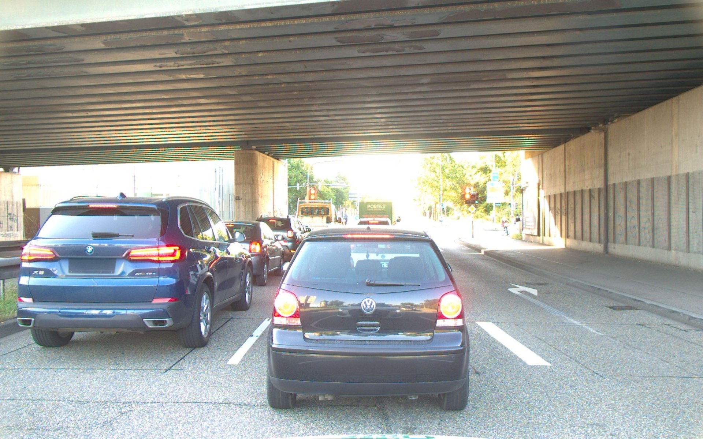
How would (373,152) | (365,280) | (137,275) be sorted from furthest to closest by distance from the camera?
1. (373,152)
2. (137,275)
3. (365,280)

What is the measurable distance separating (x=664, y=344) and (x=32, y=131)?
24.8m

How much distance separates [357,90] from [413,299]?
1358 cm

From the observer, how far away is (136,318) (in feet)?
20.0

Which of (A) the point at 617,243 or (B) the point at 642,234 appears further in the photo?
(A) the point at 617,243

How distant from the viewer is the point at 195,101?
1849cm

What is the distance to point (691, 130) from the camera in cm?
1545

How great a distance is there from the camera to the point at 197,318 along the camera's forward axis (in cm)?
674

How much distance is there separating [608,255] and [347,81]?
1101 cm

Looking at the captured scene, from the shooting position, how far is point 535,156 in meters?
32.8

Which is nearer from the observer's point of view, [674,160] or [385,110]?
[674,160]

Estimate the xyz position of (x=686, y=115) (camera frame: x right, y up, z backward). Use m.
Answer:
(8.76, 2.56, -15.74)

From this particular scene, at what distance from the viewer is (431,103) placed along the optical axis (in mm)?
19600

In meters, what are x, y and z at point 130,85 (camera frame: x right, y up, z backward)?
(-6.35, 3.48, -16.54)

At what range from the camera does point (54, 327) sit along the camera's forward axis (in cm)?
606

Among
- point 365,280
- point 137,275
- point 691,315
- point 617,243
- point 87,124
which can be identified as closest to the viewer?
point 365,280

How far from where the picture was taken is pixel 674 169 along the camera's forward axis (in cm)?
1649

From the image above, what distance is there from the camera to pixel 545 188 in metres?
30.9

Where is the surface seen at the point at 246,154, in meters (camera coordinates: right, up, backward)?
(-5.66, 2.99, -30.08)

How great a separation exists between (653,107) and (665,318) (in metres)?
10.2

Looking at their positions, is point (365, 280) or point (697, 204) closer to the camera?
point (365, 280)

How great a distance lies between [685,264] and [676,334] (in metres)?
8.78

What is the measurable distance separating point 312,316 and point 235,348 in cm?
309
